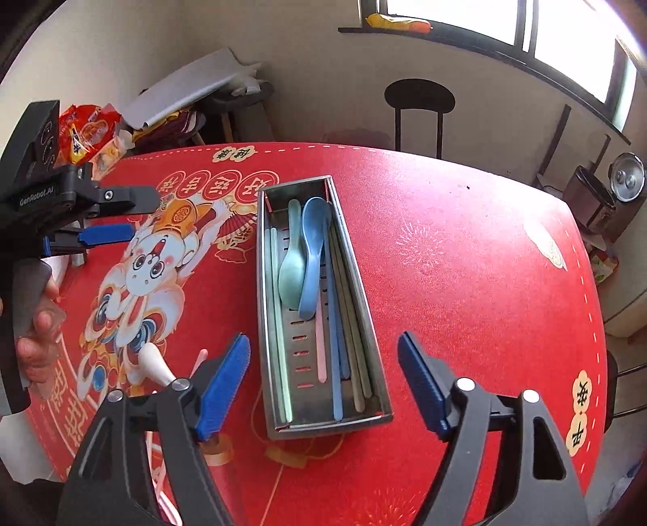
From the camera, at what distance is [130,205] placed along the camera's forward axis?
0.116 metres

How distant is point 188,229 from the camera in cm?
34.5

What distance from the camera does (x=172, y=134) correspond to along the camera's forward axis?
2.164 ft

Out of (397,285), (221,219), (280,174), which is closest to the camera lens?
(397,285)

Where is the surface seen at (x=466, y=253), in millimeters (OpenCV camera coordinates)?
(184, -21, 278)

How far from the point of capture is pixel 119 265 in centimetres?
32.5

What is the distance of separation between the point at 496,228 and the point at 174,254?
474mm

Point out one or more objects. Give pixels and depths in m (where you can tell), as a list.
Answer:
- steel utensil box (366, 319): 0.206 m
- pressure cooker (624, 178)
- black stool (419, 95): 0.626 m
- red mat (465, 283): 0.257 m
- green spoon (292, 267): 0.265 m
- blue spoon (313, 259): 0.265 m

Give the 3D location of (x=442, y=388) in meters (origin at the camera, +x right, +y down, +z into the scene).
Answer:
(0.044, 0.043, 0.075)

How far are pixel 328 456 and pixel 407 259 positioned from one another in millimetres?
228

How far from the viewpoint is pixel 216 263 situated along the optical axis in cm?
30.5

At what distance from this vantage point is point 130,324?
265 millimetres

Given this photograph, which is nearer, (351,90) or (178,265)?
(178,265)

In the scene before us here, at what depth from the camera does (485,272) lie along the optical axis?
26.1cm

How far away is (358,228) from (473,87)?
989 mm

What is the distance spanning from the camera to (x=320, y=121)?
1061 millimetres

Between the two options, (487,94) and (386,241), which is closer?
(386,241)

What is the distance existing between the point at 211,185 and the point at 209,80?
0.771m
